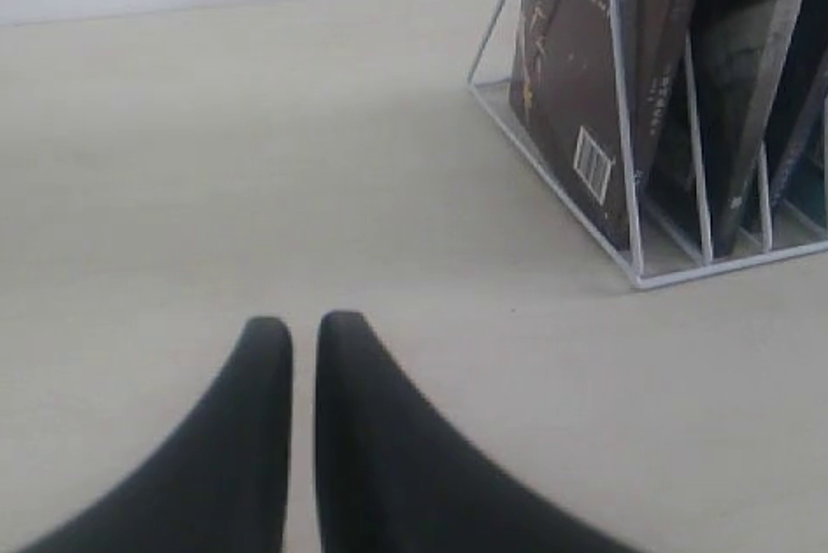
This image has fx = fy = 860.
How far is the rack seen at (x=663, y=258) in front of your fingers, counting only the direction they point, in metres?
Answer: 0.270m
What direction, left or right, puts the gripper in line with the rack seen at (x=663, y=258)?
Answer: right
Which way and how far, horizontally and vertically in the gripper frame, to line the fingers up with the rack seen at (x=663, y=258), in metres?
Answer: right 0.168m / down 0.104m
